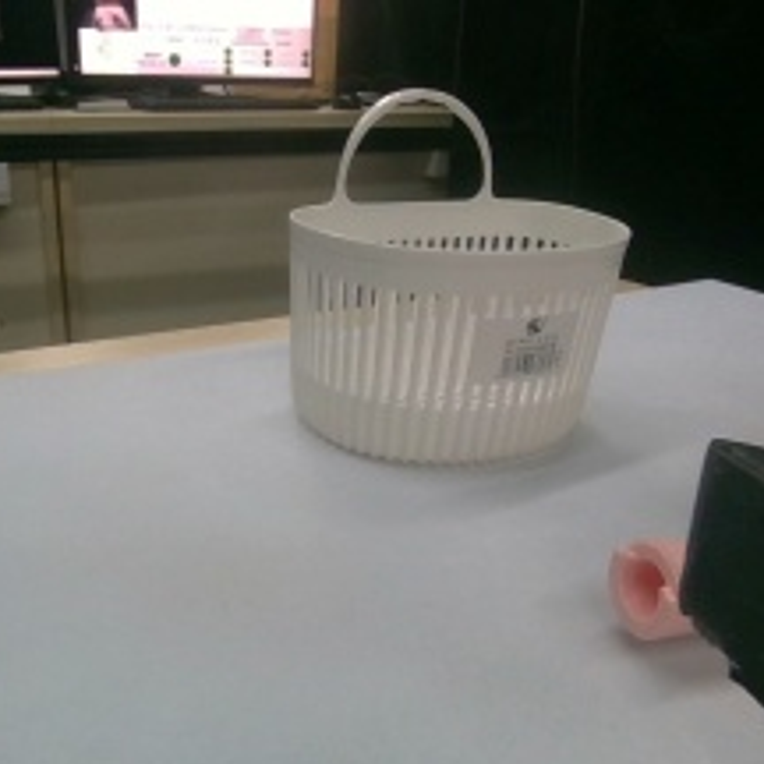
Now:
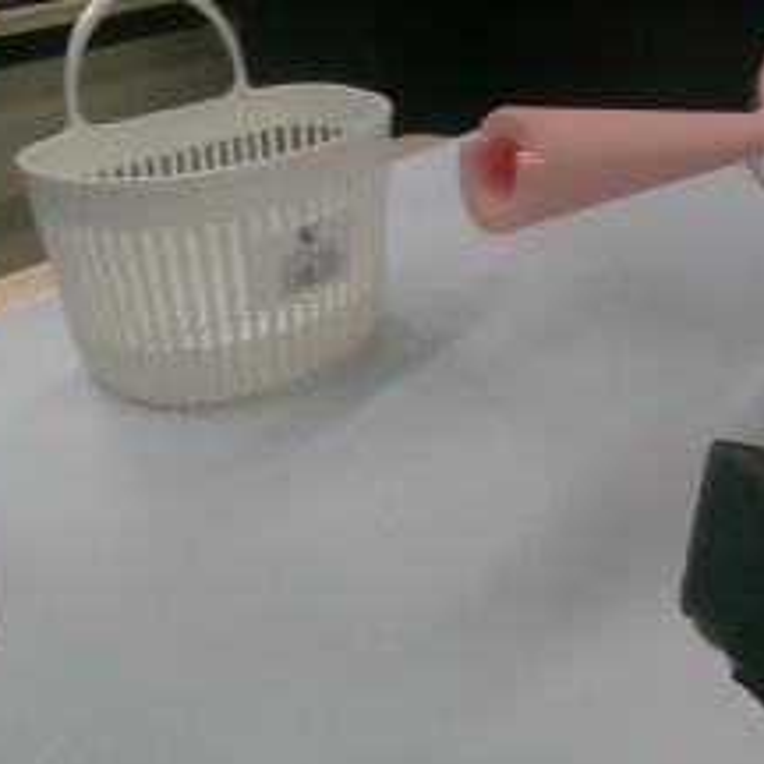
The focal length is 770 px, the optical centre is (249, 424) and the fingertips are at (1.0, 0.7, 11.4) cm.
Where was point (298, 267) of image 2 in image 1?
[520, 353]
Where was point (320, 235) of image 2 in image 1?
[546, 328]
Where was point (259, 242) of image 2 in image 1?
[492, 322]
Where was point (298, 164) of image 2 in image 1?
[542, 261]
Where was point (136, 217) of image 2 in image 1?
[386, 278]
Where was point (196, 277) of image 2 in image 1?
[426, 342]
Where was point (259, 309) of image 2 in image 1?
[475, 384]
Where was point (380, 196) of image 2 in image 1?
[603, 312]
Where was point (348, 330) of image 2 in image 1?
[548, 424]
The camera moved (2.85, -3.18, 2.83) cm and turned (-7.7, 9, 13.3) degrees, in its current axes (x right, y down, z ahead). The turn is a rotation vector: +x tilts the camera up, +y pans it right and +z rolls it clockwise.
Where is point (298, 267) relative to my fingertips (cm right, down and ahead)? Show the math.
Same point in image 1: (520, 353)
Lens distortion: small
Without the rotation = (520, 353) rotated by (7.7, -9, -13.3) degrees = (361, 206)
Shift in x = 361 − 298 = 63 px
Pixels from centre = 361 − 249 = 112 px
Depth = (focal length × move right − pixels from centre × move ahead) ÷ shift = (770 × 2.85 − 112 × 2.83) ÷ 63 = (2194.5 − 316.96) ÷ 63 = 1877.54 ÷ 63 = 29.8 cm
Right of the camera = (x − centre x) × depth ÷ focal length = (298 − 249) × 29.8 ÷ 770 = 1.9 cm
Down from the camera = (y − centre y) × depth ÷ focal length = (267 − 424) × 29.8 ÷ 770 = -6.1 cm
Offset = (right, down, depth) − fingertips = (1.9, -6.1, 29.8) − (1.0, 0.7, 11.4) = (0.9, -6.8, 18.4) cm
Between the fingers? no
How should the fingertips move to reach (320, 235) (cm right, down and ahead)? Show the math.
Same point in image 1: (546, 328)
Lens distortion: small
Without the rotation = (546, 328) rotated by (7.7, -9, -13.3) degrees = (381, 176)
Shift in x = 381 − 320 = 61 px
Pixels from centre = 381 − 249 = 132 px
Depth = (focal length × move right − pixels from centre × move ahead) ÷ shift = (770 × 2.85 − 132 × 2.83) ÷ 61 = (2194.5 − 373.56) ÷ 61 = 1820.94 ÷ 61 = 29.9 cm
Right of the camera = (x − centre x) × depth ÷ focal length = (320 − 249) × 29.9 ÷ 770 = 2.8 cm
Down from the camera = (y − centre y) × depth ÷ focal length = (235 − 424) × 29.9 ÷ 770 = -7.3 cm
Offset = (right, down, depth) − fingertips = (2.8, -7.3, 29.9) − (1.0, 0.7, 11.4) = (1.8, -8.0, 18.5) cm
Between the fingers? no
